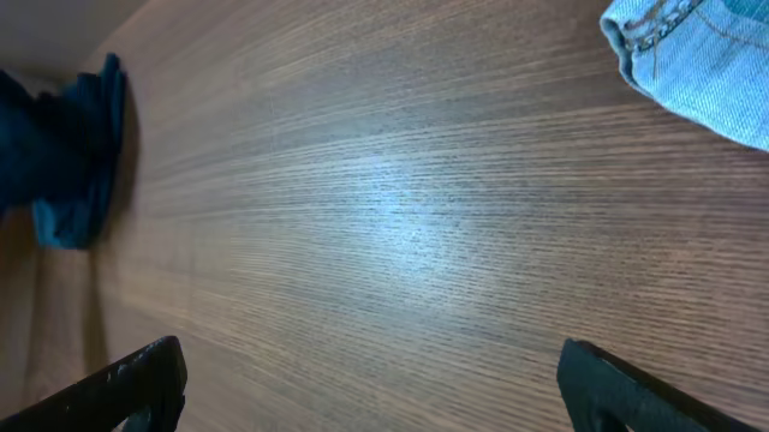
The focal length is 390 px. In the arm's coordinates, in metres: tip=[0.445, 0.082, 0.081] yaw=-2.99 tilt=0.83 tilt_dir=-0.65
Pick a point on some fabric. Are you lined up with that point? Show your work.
Fabric: at (690, 43)
Spot straight below the gripper: (510, 319)
Gap right in the picture ~ 0.068 m
Gap up in the picture ~ 0.093 m
Picture right, in the arm's axes = (cos(yaw), sin(yaw)) = (cos(-2.99), sin(-2.99)) = (-0.989, -0.151)
Picture up, in the arm's axes = (-sin(yaw), cos(yaw)) = (0.151, -0.989)
Move = gap right * picture right + gap up * picture up = 0.068 * (-0.989, -0.151) + 0.093 * (0.151, -0.989) = (-0.053, -0.102) m
Goal = tip + move = (0.445, 0.082) + (-0.053, -0.102) = (0.392, -0.020) m
Distance to move = sqrt((-0.053)**2 + (-0.102)**2) = 0.115 m
Lined up (within 0.02 m)? 0.115 >= 0.02, so no
